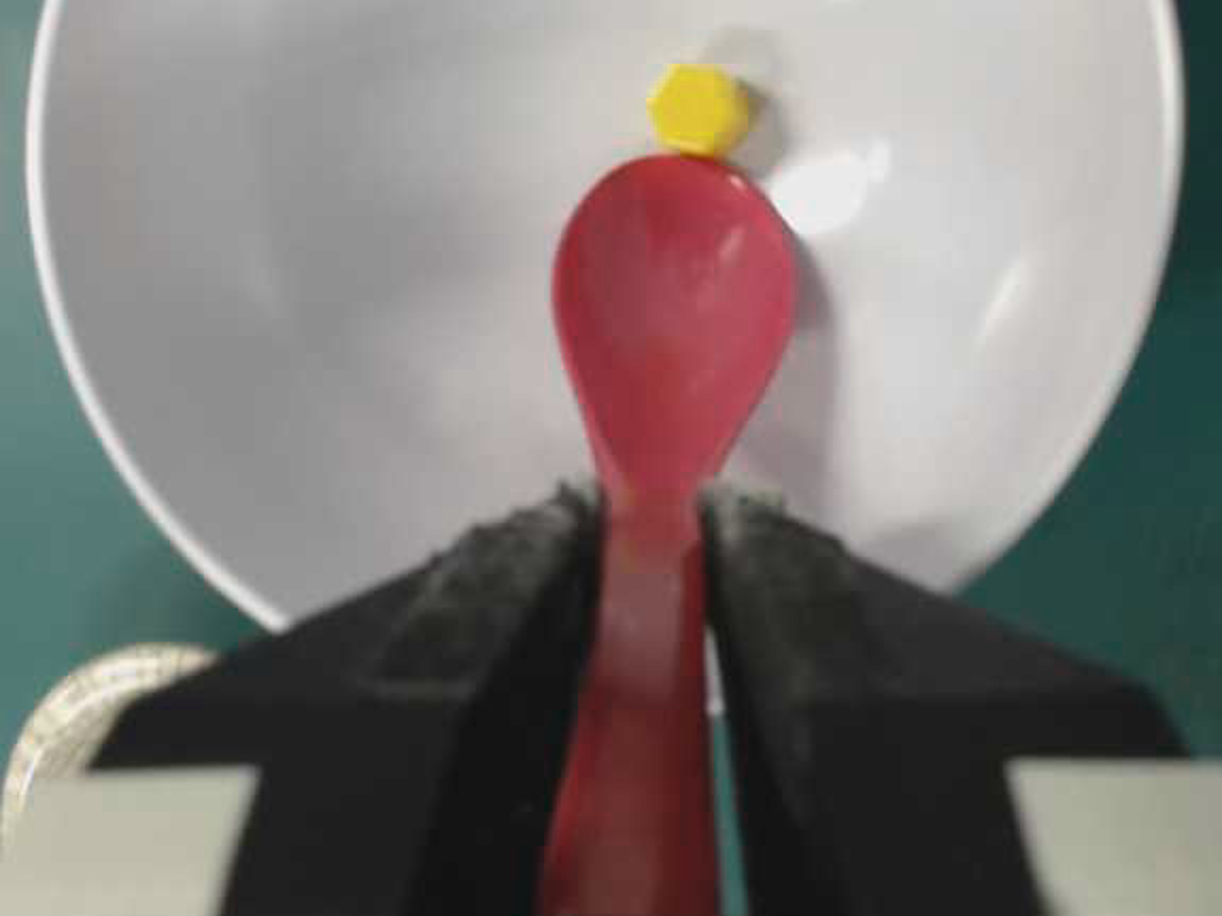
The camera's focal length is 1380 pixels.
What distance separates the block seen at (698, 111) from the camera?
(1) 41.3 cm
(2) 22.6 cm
2
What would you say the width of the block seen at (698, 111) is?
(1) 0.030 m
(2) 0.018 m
2
